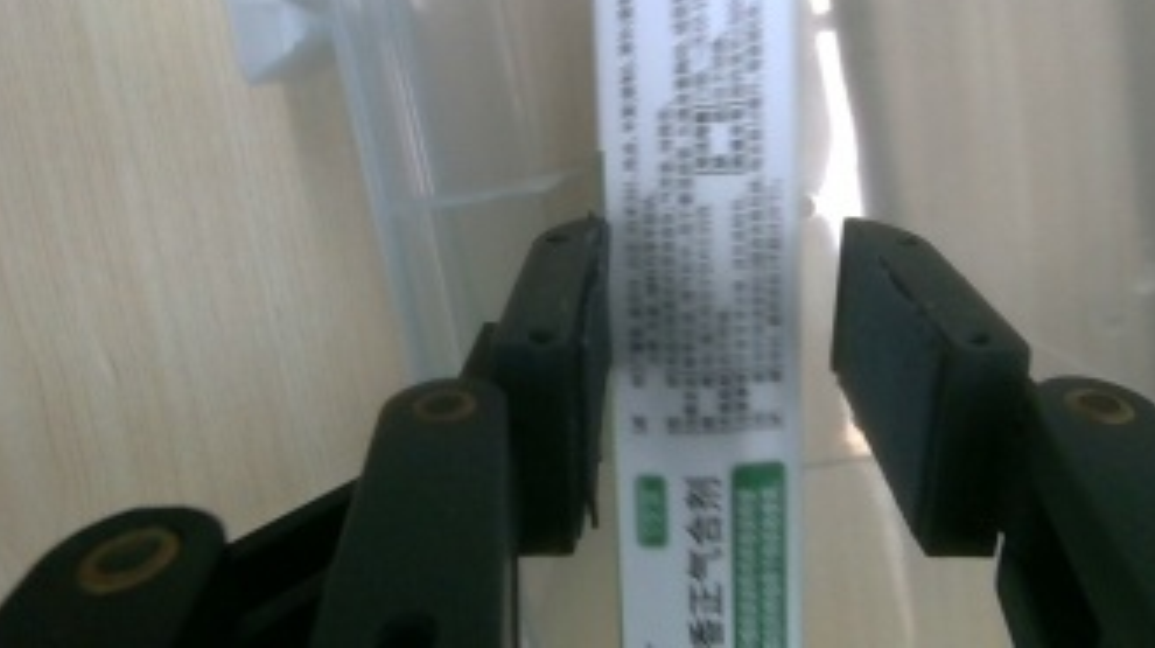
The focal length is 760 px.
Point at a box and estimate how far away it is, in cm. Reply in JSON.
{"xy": [698, 159], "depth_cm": 8.4}
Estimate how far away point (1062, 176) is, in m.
0.20
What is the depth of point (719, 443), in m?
0.10
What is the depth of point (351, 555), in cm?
5.3
